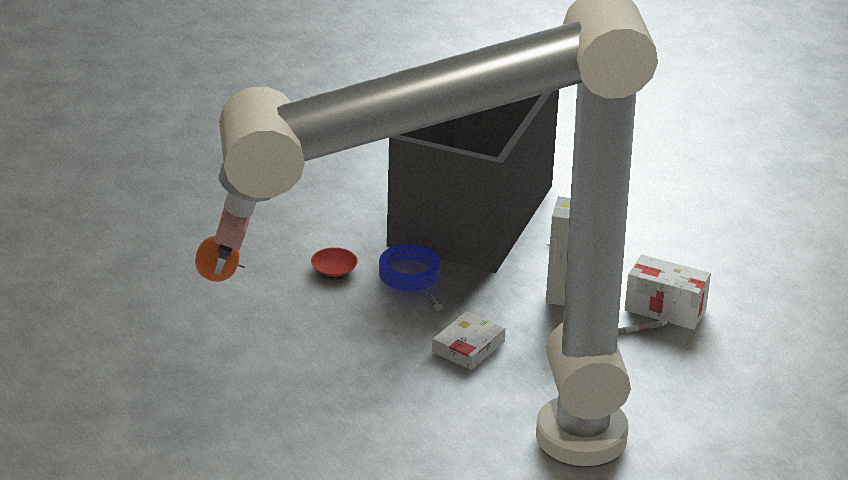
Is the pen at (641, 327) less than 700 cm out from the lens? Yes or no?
Yes
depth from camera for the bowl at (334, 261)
Approximately 355 cm
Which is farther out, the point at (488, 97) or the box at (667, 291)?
The box at (667, 291)
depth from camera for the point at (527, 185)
Approximately 361 cm
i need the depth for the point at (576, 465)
Approximately 313 cm
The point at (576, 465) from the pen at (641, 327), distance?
Approximately 36 cm
